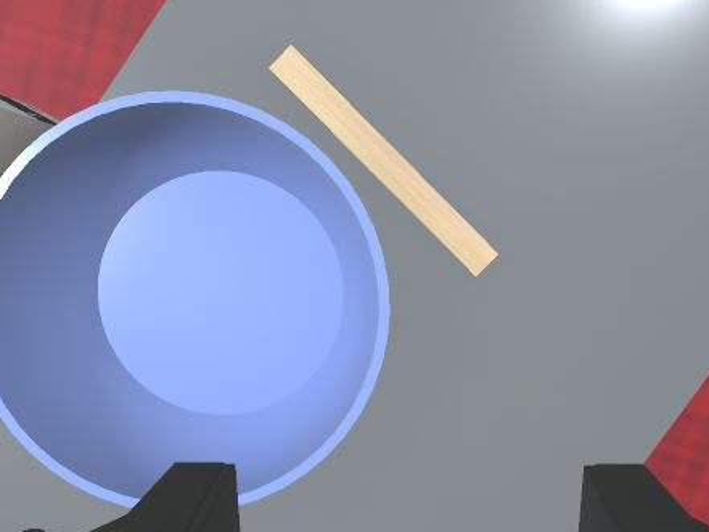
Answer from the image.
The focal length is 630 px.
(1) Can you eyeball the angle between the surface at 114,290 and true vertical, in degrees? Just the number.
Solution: 90
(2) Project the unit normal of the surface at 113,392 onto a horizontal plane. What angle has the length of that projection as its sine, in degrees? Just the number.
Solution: 59
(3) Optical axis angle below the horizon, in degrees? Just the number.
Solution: 85
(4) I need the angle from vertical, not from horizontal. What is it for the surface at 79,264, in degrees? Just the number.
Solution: 33
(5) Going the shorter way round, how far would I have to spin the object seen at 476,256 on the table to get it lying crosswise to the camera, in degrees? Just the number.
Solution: 45
